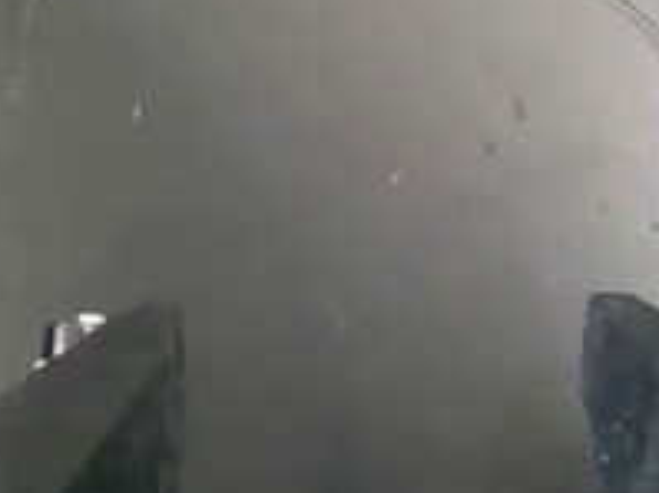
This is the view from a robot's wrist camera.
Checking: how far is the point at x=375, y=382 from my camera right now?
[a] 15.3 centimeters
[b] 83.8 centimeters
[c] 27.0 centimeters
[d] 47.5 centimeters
[a]
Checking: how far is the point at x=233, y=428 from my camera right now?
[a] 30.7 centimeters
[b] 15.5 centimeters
[b]
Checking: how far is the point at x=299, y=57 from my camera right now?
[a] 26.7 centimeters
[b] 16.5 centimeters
[b]
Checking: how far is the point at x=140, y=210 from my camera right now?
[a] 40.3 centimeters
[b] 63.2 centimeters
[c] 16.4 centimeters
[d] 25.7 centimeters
[c]
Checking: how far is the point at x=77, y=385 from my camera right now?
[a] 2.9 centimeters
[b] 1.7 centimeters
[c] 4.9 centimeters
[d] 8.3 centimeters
[d]
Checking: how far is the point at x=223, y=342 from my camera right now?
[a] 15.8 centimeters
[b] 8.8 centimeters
[a]
